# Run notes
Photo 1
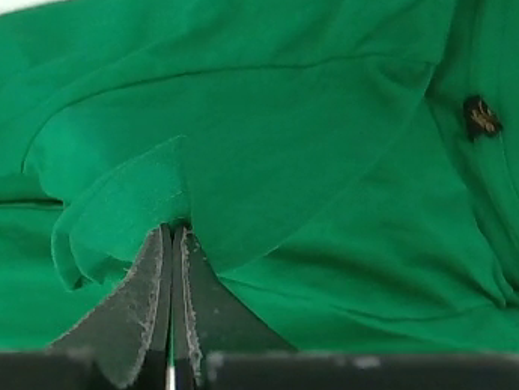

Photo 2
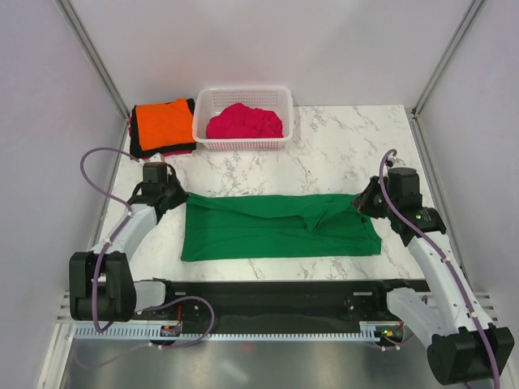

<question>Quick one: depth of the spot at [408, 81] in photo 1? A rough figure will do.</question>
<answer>It's roughly 0.26 m from the lens.</answer>
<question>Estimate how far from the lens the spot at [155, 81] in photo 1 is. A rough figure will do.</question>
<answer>0.31 m.</answer>
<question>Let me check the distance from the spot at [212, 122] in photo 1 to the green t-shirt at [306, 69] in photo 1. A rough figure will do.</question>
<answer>Roughly 0.05 m in a straight line.</answer>
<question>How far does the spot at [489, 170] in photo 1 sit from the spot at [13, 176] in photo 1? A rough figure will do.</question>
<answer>Estimated: 0.27 m.</answer>
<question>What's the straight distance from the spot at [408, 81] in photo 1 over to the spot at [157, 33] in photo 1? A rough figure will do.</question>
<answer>The distance is about 0.13 m.</answer>
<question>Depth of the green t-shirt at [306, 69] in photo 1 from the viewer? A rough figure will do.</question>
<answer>About 0.28 m.</answer>
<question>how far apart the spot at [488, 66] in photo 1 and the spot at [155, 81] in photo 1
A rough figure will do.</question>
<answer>About 0.16 m.</answer>
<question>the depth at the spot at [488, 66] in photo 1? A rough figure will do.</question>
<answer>Close to 0.26 m.</answer>
